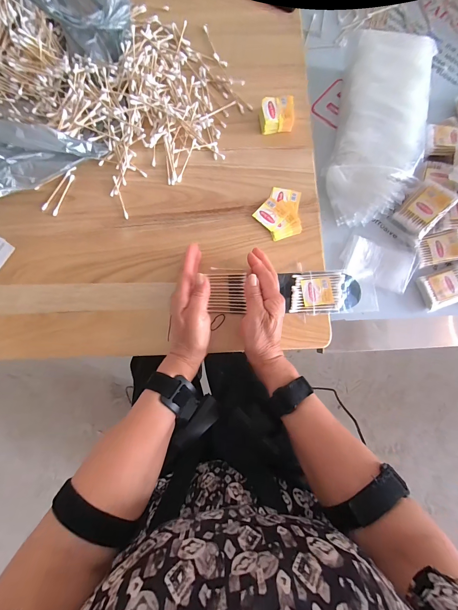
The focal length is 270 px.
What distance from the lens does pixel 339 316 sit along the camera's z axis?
46.0 centimetres

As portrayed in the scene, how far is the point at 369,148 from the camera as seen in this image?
0.424 meters

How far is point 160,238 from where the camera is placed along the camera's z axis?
16.31 inches

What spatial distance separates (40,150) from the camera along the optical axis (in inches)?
15.77

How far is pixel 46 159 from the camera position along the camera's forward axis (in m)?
0.406

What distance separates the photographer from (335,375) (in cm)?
89.2

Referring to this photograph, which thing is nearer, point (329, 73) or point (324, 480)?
point (324, 480)

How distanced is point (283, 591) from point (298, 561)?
2.1 cm

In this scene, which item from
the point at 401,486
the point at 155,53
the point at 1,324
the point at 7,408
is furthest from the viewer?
the point at 7,408

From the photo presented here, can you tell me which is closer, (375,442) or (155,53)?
(155,53)

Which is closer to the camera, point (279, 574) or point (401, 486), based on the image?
point (279, 574)

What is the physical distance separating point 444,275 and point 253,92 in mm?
434

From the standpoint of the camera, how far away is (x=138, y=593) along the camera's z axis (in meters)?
0.154

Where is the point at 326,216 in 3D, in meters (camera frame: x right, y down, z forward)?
(0.170, -0.154, 0.473)

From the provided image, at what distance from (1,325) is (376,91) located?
2.174ft

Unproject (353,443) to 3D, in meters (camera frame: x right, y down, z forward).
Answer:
(0.123, 0.137, 0.268)

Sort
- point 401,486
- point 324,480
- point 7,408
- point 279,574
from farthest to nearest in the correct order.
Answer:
1. point 7,408
2. point 324,480
3. point 401,486
4. point 279,574

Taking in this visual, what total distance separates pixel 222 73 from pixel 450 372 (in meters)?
1.073

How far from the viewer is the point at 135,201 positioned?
1.382 ft

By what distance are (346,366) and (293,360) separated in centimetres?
17.8

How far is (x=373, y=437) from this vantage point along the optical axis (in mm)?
863

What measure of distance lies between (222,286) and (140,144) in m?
0.261

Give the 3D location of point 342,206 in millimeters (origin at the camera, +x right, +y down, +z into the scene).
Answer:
(193, -169, 462)
